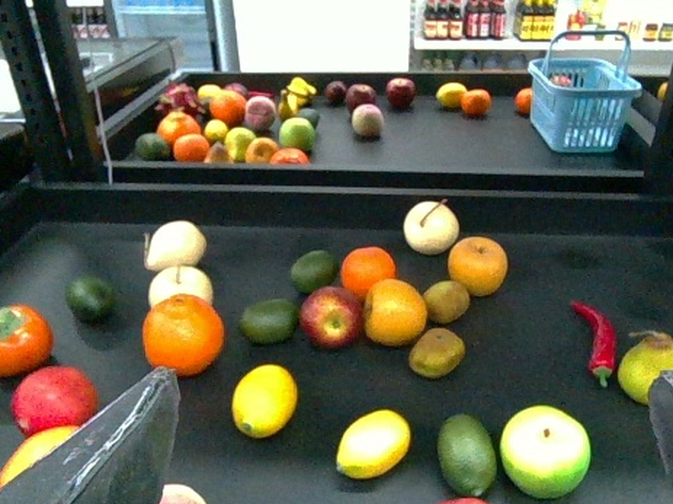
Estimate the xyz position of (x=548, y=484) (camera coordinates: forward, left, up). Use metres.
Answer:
(0.525, -0.198, -0.217)

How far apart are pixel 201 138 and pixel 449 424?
964 mm

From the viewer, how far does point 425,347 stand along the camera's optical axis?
691 mm

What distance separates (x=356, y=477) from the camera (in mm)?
568

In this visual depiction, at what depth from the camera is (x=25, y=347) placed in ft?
2.277

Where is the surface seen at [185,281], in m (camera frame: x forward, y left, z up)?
(0.777, 0.200, -0.039)

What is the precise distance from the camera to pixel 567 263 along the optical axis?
914 millimetres

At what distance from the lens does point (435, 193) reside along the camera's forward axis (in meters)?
1.016

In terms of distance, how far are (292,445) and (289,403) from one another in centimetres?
4.4

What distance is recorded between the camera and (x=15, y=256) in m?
0.977

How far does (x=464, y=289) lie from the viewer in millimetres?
805

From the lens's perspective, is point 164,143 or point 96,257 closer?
point 96,257

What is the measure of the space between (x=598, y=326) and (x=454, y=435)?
30.0cm

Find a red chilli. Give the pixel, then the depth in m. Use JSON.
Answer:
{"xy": [598, 334], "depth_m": 0.723}

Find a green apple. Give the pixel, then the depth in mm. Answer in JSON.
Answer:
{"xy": [544, 450], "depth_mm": 532}

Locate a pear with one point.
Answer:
(651, 365)

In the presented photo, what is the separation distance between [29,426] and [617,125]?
52.78 inches

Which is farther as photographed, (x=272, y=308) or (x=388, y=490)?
(x=272, y=308)

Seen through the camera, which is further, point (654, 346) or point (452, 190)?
point (452, 190)

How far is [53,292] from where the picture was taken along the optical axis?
0.884 m

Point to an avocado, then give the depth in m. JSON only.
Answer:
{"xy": [467, 450], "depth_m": 0.544}
